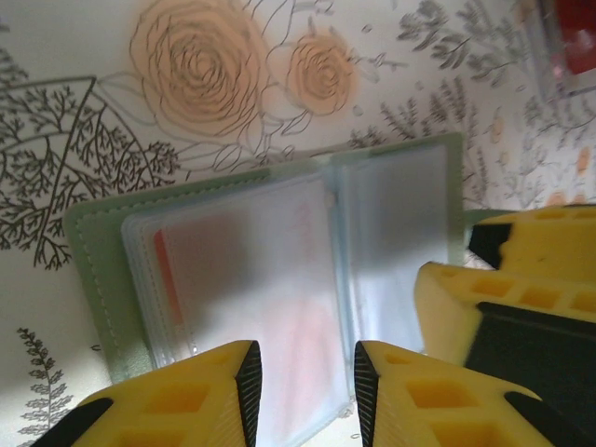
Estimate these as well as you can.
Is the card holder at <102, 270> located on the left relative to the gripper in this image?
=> Yes.
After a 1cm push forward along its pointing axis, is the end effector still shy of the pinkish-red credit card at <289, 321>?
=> Yes.
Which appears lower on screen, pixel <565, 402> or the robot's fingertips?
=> Pixel <565, 402>.
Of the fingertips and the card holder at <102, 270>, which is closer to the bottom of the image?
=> The fingertips.
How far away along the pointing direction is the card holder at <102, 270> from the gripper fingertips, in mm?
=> 11mm.
